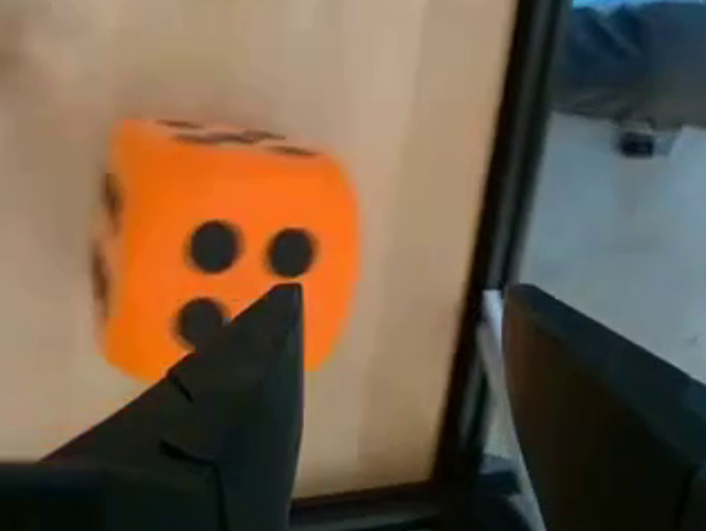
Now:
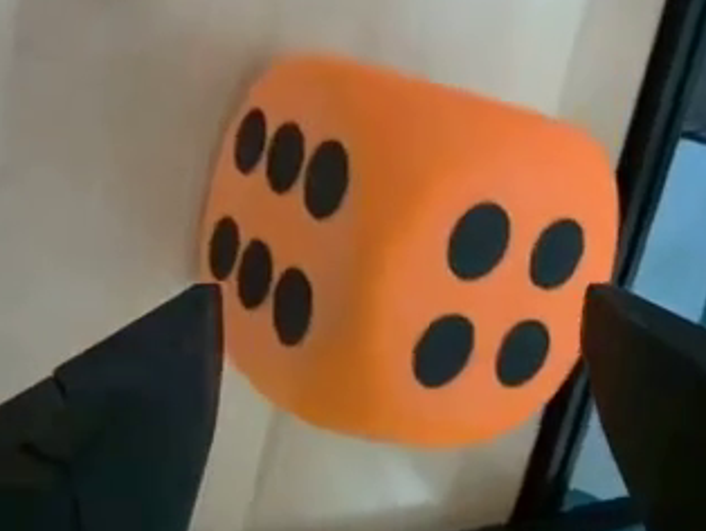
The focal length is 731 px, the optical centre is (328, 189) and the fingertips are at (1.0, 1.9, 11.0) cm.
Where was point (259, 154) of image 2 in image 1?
[105, 191]
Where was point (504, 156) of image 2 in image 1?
[230, 187]
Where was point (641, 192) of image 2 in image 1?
[518, 203]
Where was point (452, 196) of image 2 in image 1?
[180, 223]
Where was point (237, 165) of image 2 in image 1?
[101, 198]
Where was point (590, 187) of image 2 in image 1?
[318, 204]
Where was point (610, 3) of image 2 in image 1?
[452, 48]
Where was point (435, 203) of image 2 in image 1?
[167, 228]
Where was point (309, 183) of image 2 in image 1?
[121, 213]
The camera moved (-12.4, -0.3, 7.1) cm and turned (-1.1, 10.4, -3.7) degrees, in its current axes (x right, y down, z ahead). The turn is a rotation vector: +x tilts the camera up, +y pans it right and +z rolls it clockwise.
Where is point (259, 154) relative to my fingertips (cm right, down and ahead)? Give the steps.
Same point in image 1: (105, 191)
Lens distortion: small
With the camera's turn undone = (105, 191) rotated by (1.1, -10.4, 3.7) degrees = (-50, 157)
Disparity in x = -50 - 259 = -309 px
Pixels from centre = -50 - 328 = -378 px
Depth = (focal length × move right - pixels from centre × move ahead) / disparity = (731 × (-12.4) - (-378) × 7.1) / (-309) = (-9064.4 - (-2683.8)) / (-309) = -6380.6 / (-309) = 20.6 cm
Right of the camera = (x - centre x) × depth / focal length = (259 - 328) × 20.6 / 731 = -1.9 cm
Down from the camera = (y - centre y) × depth / focal length = (154 - 189) × 20.6 / 731 = -1.0 cm
From the fingertips = (right, down, depth) - fingertips = (-1.9, -1.0, 20.6) - (1.0, 1.9, 11.0) = (-2.9, -2.9, 9.6) cm
If I closed now, would that point be between the fingertips? no
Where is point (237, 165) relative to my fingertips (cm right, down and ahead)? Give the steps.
Same point in image 1: (101, 198)
Lens distortion: small
With the camera's turn undone = (101, 198) rotated by (1.1, -10.4, 3.7) degrees = (-55, 164)
Disparity in x = -55 - 237 = -292 px
Pixels from centre = -55 - 328 = -383 px
Depth = (focal length × move right - pixels from centre × move ahead) / disparity = (731 × (-12.4) - (-383) × 7.1) / (-292) = (-9064.4 - (-2719.3)) / (-292) = -6345.1 / (-292) = 21.7 cm
Right of the camera = (x - centre x) × depth / focal length = (237 - 328) × 21.7 / 731 = -2.7 cm
Down from the camera = (y - centre y) × depth / focal length = (165 - 189) × 21.7 / 731 = -0.7 cm
From the fingertips = (right, down, depth) - fingertips = (-2.7, -0.7, 21.7) - (1.0, 1.9, 11.0) = (-3.7, -2.6, 10.7) cm
If I closed now, would that point be between the fingertips? no
